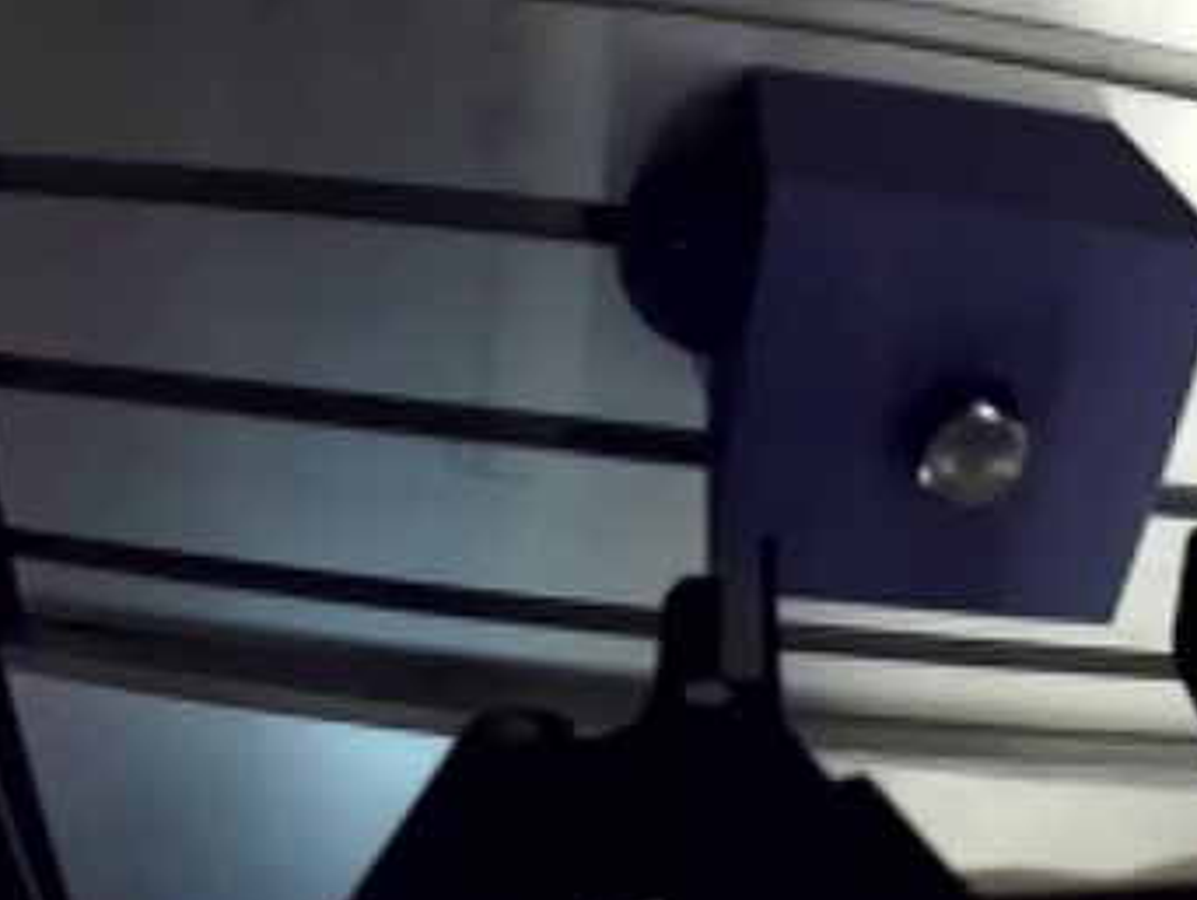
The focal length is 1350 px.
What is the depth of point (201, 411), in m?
0.290
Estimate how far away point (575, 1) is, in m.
0.248
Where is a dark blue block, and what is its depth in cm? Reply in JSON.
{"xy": [957, 239], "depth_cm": 20.1}
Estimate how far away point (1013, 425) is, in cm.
20.7
